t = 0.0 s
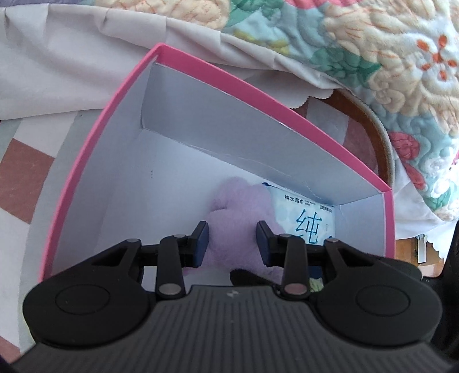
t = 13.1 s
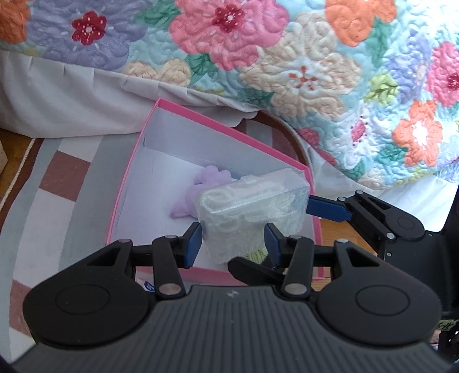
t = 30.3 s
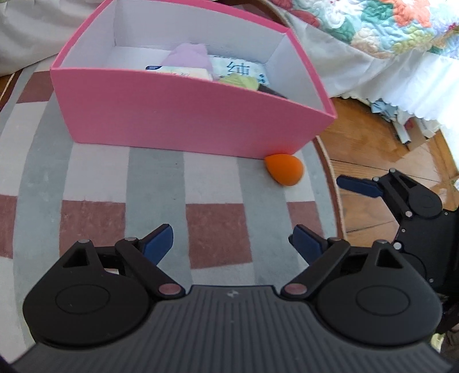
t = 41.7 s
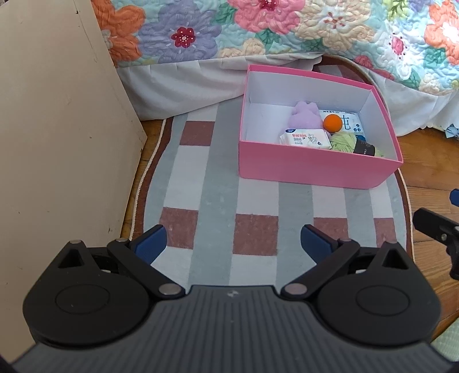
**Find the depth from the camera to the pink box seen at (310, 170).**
approximately 13.0 inches

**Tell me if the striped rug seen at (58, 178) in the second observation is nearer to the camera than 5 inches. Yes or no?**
no

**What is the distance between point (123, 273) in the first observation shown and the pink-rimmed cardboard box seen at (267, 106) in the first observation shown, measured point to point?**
approximately 5.3 inches

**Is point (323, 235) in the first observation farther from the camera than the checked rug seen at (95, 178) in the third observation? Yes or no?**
yes

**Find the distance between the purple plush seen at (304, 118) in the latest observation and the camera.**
approximately 16.0 inches

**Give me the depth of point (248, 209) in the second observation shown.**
approximately 6.0 inches

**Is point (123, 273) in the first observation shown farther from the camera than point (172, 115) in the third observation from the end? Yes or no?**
no

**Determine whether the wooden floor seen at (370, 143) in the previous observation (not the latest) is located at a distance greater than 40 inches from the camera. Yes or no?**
no

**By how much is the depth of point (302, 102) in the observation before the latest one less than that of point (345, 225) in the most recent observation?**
2.8 inches

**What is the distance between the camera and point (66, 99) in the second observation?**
approximately 8.6 inches

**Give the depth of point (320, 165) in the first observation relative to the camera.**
approximately 7.8 inches

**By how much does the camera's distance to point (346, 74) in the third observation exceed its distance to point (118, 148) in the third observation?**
approximately 5.9 inches

